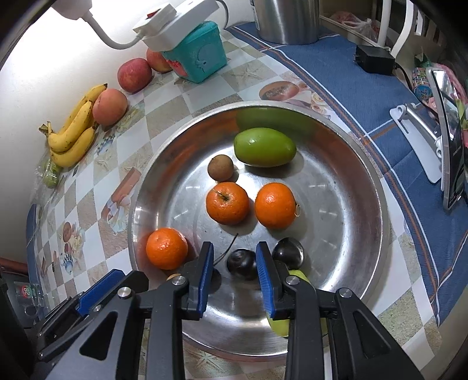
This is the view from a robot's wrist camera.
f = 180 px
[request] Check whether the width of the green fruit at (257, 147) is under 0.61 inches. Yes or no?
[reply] No
